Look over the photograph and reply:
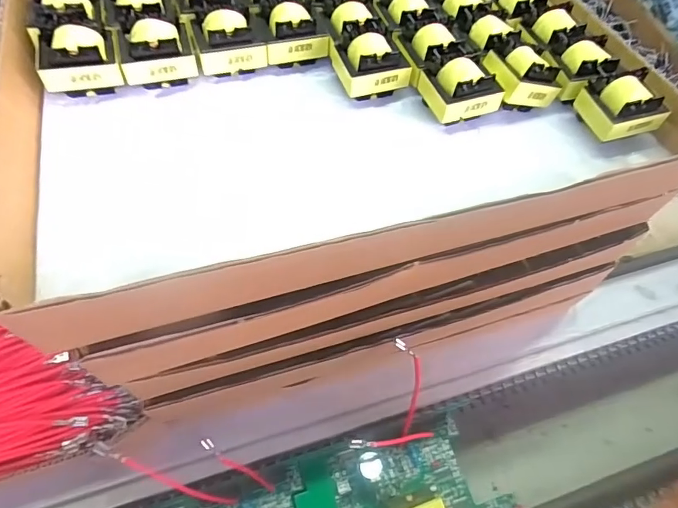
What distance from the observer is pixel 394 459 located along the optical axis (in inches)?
11.99

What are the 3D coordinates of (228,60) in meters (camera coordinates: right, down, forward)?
(-0.058, -0.102, 0.241)

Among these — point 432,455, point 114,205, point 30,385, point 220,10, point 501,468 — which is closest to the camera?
point 114,205

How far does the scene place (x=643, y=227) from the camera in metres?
0.270

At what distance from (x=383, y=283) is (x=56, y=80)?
0.186 meters

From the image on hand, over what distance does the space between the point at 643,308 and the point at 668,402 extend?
0.479 feet

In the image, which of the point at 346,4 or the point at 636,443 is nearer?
the point at 346,4

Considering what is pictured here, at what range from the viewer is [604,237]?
0.883 feet

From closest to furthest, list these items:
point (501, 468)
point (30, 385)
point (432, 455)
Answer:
1. point (30, 385)
2. point (432, 455)
3. point (501, 468)

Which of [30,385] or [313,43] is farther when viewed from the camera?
[30,385]

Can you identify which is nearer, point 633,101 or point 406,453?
point 633,101

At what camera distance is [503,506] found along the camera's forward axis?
0.951ft

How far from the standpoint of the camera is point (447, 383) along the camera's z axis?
0.326 m

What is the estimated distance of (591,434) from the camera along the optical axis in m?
0.417

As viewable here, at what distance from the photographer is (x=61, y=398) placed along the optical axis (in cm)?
27.6

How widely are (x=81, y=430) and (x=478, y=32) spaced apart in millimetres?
320

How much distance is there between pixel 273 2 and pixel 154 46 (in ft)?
0.230

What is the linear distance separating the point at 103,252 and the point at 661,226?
491 mm

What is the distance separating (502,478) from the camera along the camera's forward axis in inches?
15.37

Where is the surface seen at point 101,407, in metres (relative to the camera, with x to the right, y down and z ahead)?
(-0.140, 0.091, 0.274)

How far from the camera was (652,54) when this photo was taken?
45.7cm

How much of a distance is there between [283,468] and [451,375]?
0.430 ft

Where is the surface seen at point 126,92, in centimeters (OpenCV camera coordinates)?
(-11.0, -8.4, 24.0)
